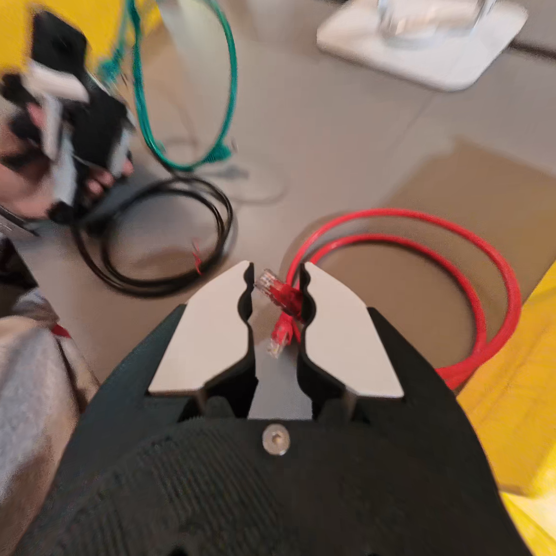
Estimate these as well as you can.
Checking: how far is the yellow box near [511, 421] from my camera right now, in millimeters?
Looks like 103 mm.
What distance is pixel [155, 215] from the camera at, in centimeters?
27.2 cm.
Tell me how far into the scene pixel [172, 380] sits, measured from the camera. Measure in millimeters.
Estimated at 66 mm.
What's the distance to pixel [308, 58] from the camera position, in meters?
About 0.333 m.
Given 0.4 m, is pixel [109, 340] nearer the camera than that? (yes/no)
Yes.
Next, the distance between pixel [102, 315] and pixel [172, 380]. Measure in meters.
approx 0.224 m
